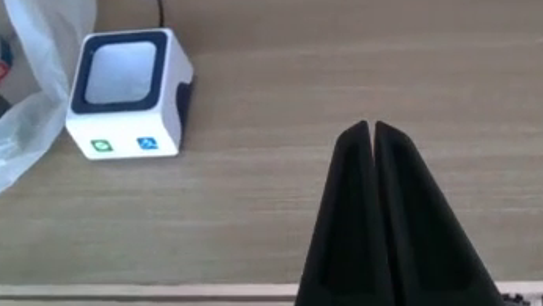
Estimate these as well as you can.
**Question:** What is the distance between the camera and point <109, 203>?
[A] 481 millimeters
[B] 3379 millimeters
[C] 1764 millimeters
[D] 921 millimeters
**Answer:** A

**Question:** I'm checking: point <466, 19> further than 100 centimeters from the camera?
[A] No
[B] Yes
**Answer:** A

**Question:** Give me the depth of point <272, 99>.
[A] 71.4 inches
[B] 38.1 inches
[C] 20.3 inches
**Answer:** C

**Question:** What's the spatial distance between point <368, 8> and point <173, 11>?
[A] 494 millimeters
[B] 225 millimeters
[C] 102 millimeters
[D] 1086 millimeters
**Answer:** B

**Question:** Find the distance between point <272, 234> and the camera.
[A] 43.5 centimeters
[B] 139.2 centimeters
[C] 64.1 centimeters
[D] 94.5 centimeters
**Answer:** A

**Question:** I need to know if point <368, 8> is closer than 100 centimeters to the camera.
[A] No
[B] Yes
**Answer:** B

